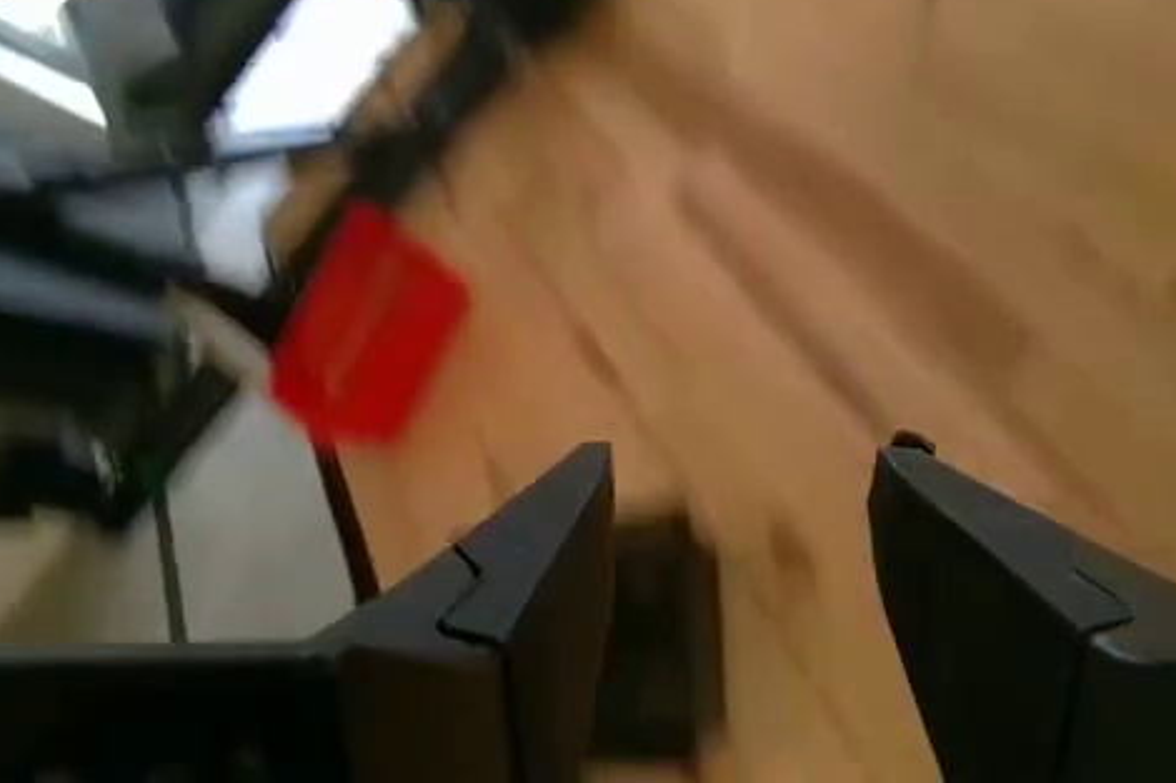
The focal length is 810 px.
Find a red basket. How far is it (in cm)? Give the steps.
Location: (369, 353)
Edges: (313, 436), (416, 242)
Size in the image = sqrt((416 - 313)^2 + (436 - 242)^2) = 220 px
Actual size: about 15.2 cm
Depth = focal length * actual size / size in the image = 810 * 15.2 / 220 = 56.0 cm
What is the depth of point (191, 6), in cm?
90.5
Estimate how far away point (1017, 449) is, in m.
0.346
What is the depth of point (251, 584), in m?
0.622
